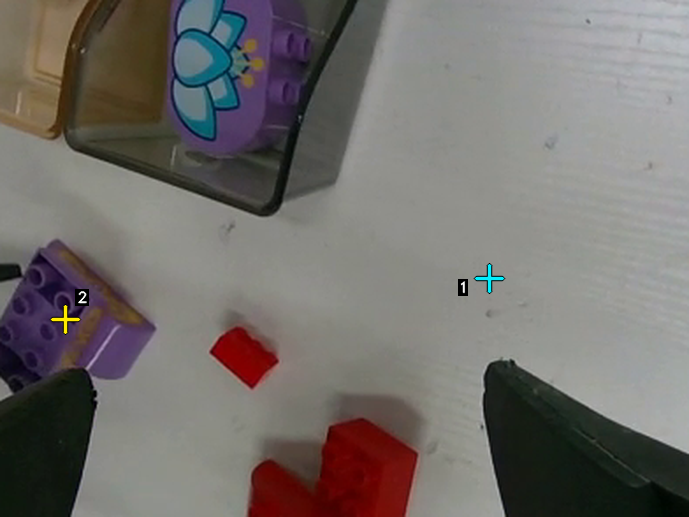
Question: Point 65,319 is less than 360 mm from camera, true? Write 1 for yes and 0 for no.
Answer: 1

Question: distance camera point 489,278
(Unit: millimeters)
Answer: 255

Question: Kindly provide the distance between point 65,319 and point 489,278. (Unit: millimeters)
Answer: 164

